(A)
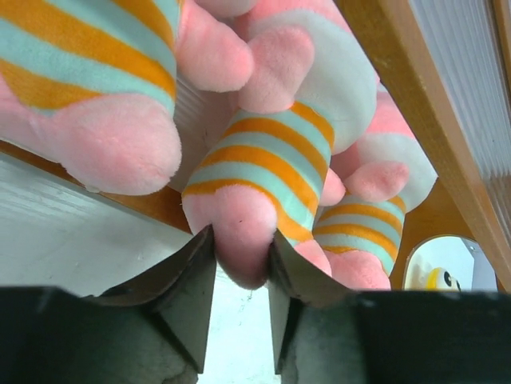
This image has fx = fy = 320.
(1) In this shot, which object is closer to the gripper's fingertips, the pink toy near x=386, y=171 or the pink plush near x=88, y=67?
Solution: pink plush
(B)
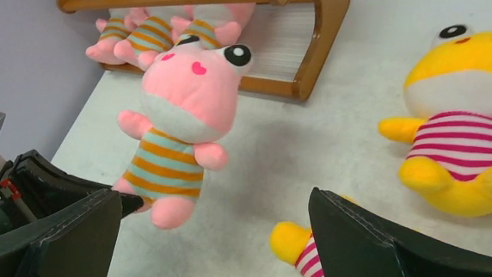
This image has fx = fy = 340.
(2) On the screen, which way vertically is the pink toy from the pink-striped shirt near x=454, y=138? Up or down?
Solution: up
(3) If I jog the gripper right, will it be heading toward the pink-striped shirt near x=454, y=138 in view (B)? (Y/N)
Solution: Y
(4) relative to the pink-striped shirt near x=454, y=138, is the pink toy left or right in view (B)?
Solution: left
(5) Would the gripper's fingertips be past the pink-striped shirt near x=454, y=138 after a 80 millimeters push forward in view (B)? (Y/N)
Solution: N
